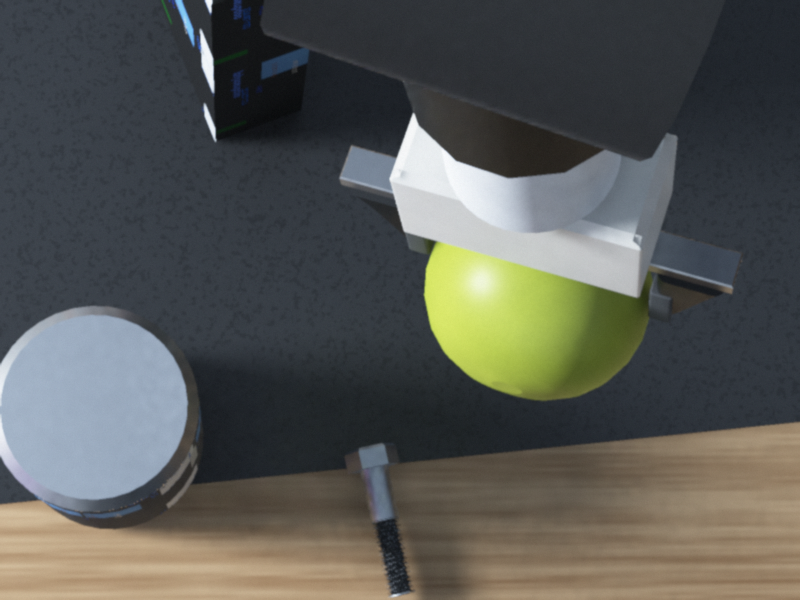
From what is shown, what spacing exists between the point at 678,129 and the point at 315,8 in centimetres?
47.1

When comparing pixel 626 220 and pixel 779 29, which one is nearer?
pixel 626 220

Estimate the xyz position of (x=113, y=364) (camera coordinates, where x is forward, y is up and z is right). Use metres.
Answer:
(0.686, -0.023, -0.102)

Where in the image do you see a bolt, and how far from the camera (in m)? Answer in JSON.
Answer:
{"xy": [382, 509], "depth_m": 0.780}

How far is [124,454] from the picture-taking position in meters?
0.68

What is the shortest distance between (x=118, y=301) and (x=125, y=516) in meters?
0.11

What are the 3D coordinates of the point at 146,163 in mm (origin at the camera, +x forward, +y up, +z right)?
(813, 58, -107)

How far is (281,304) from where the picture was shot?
807mm

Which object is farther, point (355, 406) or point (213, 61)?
point (355, 406)

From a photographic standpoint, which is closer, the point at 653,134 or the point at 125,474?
the point at 653,134

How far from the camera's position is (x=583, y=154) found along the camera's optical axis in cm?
45.7

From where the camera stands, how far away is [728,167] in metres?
0.83

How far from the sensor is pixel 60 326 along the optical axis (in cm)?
68.7

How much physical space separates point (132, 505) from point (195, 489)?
10.5 centimetres

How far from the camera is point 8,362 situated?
0.69 m

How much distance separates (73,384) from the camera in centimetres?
68.4

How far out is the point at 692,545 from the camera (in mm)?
805
